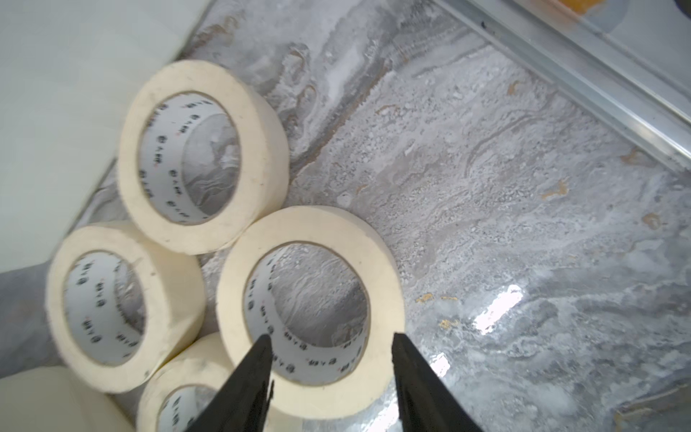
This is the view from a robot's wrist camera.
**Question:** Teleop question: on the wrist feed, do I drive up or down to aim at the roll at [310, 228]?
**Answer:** Up.

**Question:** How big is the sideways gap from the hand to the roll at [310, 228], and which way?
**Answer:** Left: 0.015 m.

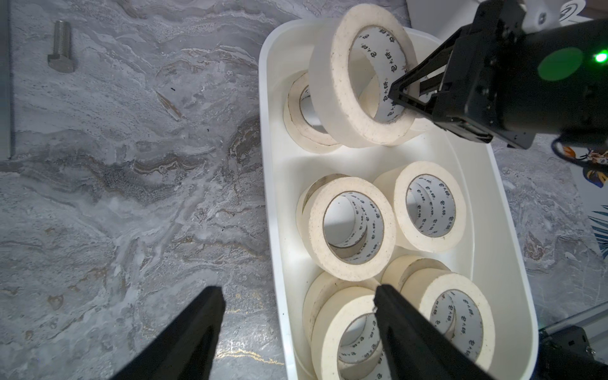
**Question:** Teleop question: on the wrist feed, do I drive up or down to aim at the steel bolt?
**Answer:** Up.

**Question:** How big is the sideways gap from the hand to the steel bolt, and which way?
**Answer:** Left: 0.303 m.

